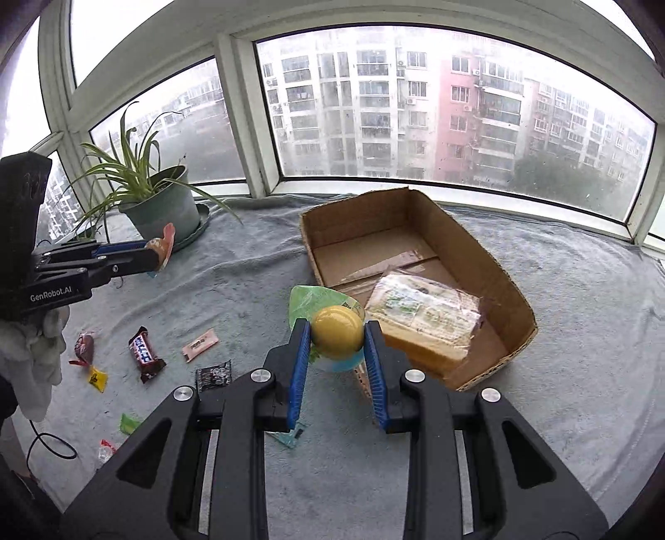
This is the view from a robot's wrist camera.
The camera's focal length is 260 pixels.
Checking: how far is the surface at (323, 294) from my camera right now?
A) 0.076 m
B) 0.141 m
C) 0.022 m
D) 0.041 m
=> B) 0.141 m
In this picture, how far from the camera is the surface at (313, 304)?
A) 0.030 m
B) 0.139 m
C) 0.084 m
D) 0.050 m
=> B) 0.139 m
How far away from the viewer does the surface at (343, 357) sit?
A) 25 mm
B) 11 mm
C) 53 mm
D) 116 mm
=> D) 116 mm
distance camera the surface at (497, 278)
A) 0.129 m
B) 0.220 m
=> B) 0.220 m
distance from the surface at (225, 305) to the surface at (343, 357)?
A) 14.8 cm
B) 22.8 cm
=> B) 22.8 cm
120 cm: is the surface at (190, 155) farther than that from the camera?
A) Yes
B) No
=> B) No
